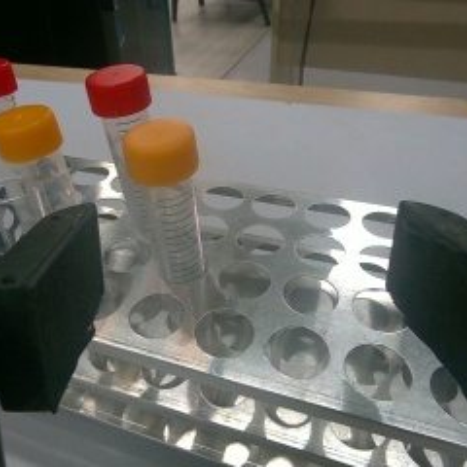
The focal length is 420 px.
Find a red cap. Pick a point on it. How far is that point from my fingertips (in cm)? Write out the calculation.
Where the fingertips would meet: pixel (249, 258), depth ≈ 11.2 cm
Red cap: pixel (117, 84), depth ≈ 13.5 cm
Ahead = object depth - fingertip depth = 13.5 - 11.2 = 2.3 cm
Right of the fingertips ≈ -4.0 cm
Down from the fingertips ≈ -5.4 cm
Straight-line distance = √(ahead² + right² + down²) = √(2.3² + (-4.0)² + (-5.4)²) = 7.1 cm
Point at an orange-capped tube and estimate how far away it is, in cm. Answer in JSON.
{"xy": [160, 141], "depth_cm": 11.6}
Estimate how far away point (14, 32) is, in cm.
138.9
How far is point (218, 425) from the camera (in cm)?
13.9
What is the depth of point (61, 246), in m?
0.080
